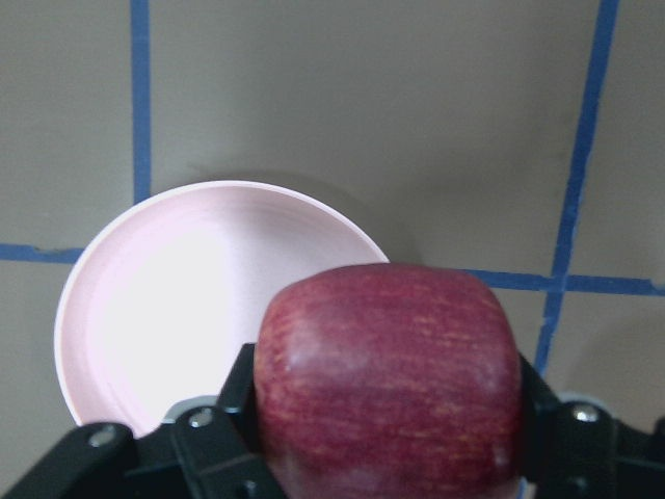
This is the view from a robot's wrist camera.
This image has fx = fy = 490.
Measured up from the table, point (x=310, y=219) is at 1.8cm.
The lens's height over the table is 27.3cm.
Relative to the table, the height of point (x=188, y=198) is 2.4cm.
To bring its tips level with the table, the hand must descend 12.6cm.
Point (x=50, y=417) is 0.0cm above the table.
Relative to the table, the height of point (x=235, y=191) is 2.7cm.
